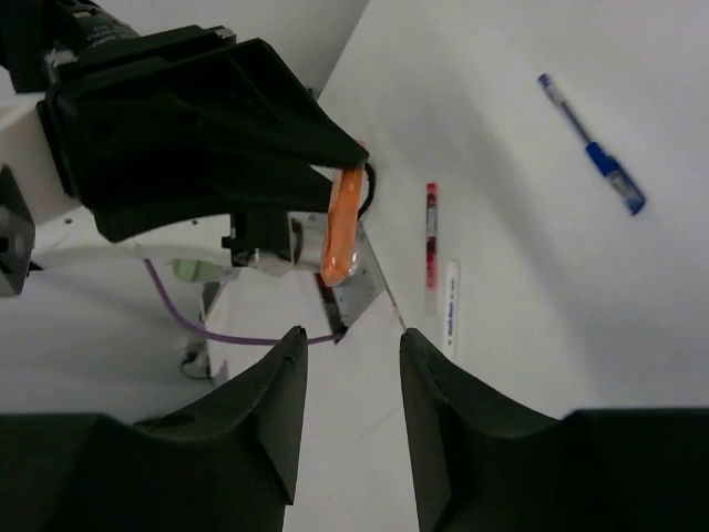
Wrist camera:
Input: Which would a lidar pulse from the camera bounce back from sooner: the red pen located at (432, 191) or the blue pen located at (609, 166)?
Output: The blue pen
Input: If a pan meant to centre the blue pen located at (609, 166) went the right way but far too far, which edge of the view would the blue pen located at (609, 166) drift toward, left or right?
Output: Left
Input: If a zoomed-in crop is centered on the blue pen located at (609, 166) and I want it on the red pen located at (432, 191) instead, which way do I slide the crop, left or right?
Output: Left
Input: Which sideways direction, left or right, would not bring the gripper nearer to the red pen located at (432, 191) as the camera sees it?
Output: Left
